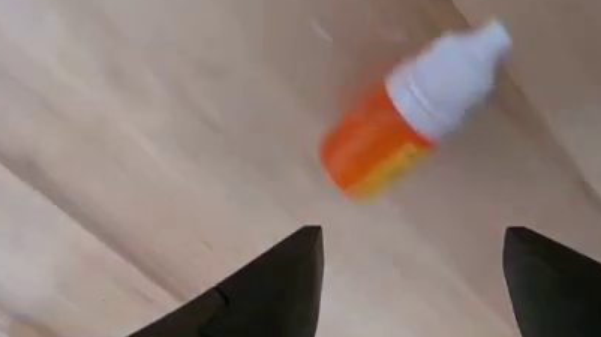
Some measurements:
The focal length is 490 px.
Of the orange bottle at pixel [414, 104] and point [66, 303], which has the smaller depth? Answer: The orange bottle at pixel [414, 104]
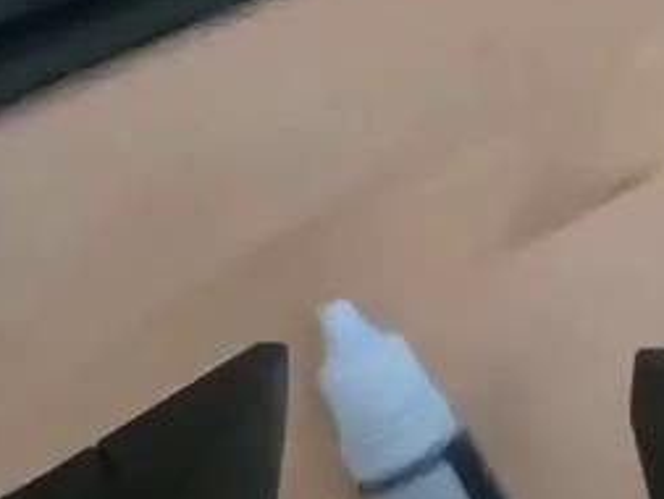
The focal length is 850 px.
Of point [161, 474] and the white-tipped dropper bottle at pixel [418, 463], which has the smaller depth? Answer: Point [161, 474]
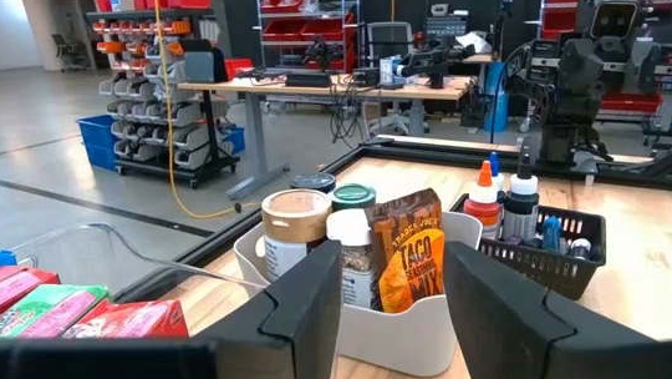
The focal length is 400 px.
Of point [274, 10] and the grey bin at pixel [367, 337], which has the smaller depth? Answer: The grey bin at pixel [367, 337]
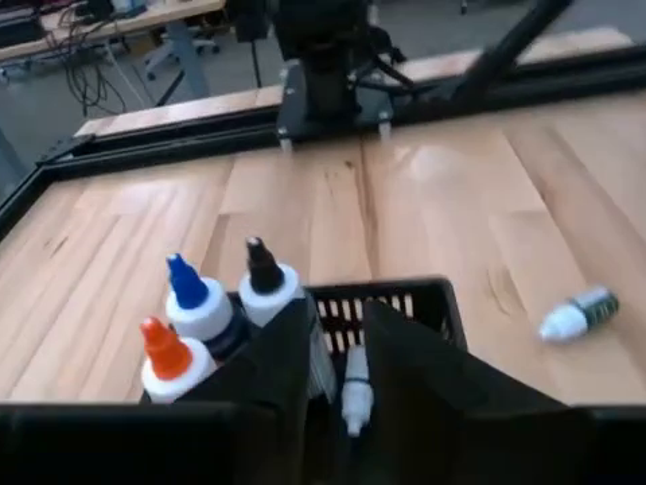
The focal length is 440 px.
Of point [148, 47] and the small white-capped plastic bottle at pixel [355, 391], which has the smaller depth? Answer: The small white-capped plastic bottle at pixel [355, 391]
